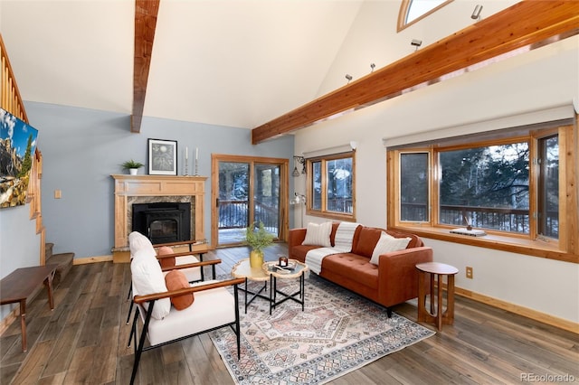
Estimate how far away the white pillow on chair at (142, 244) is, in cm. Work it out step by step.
Edges: (129, 250), (155, 251)
True size: about 26.3 cm
Size in the image = sqrt((155 - 129)^2 + (251 - 250)^2) = 26 px
Focal length: about 270 px
Distance = focal length * true size / size in the image = 270 * 26.3 / 26 = 273.1 cm
